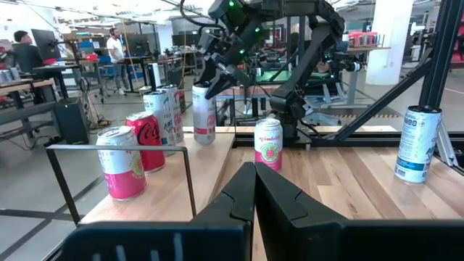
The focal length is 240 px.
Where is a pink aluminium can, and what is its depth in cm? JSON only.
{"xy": [268, 129], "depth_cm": 52.3}
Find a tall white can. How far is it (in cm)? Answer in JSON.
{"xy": [204, 105], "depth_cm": 58.4}
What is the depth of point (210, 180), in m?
0.470
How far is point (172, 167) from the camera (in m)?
0.527
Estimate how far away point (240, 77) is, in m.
0.509
